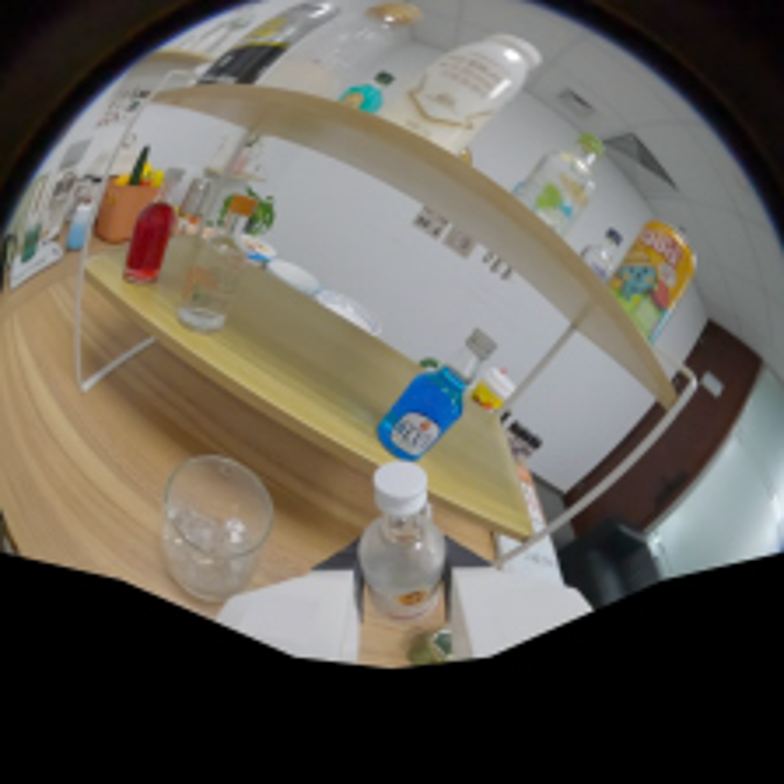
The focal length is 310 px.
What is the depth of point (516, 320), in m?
1.934
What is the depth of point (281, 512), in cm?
29.1
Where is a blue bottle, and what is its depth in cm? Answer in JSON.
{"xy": [432, 404], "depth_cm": 18.9}
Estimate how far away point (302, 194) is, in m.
1.628
